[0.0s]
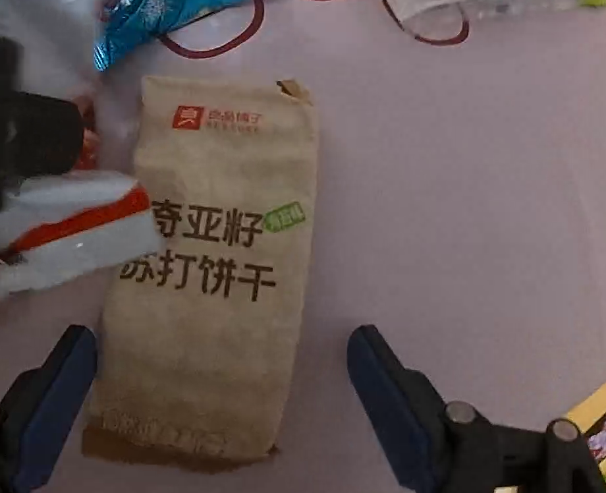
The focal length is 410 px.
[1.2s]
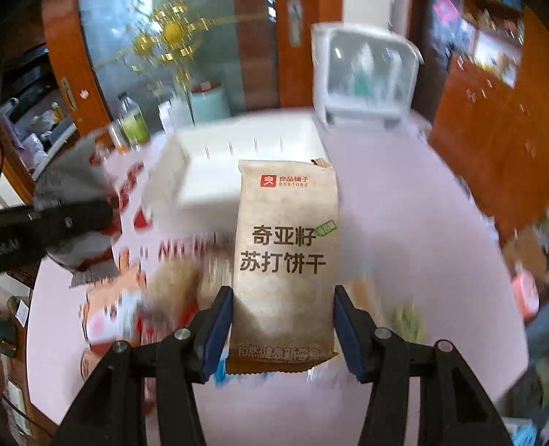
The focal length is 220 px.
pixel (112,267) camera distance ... 13 cm
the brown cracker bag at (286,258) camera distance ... 11 cm
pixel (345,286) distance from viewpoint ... 28 cm
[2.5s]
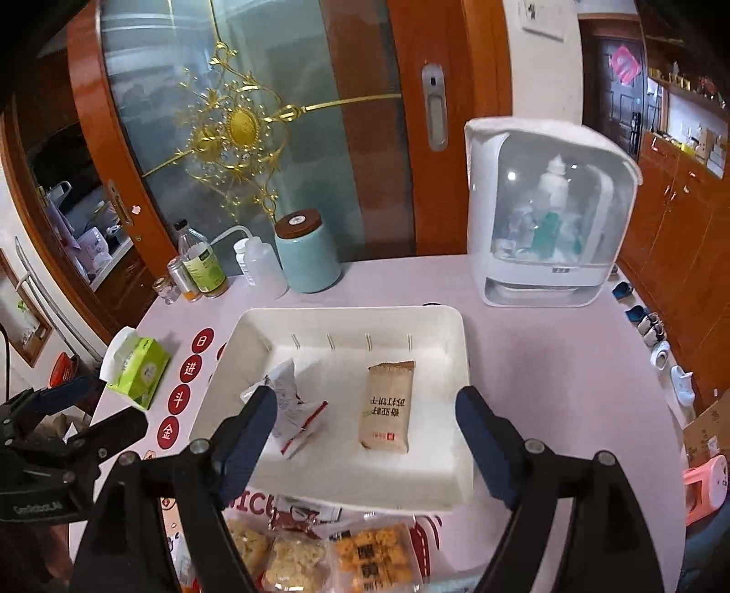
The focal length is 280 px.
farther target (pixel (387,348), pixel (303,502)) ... Pixel (387,348)
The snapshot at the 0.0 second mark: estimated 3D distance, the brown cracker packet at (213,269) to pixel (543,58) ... 18 cm
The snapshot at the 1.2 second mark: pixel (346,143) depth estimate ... 52 cm
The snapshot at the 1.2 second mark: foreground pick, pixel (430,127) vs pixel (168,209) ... Pixel (168,209)
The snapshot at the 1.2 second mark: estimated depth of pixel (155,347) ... 7 cm
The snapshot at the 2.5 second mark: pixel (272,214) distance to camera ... 54 cm
